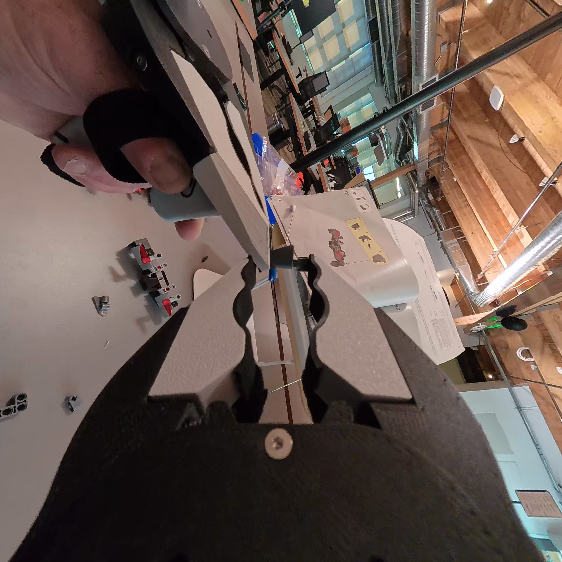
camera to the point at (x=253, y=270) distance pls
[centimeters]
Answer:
12.3 cm
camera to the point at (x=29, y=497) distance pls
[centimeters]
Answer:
19.0 cm
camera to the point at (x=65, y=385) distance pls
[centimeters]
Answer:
22.9 cm
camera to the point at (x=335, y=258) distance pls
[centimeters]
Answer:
36.1 cm
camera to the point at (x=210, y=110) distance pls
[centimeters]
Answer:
11.1 cm
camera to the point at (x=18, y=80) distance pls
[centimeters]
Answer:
10.3 cm
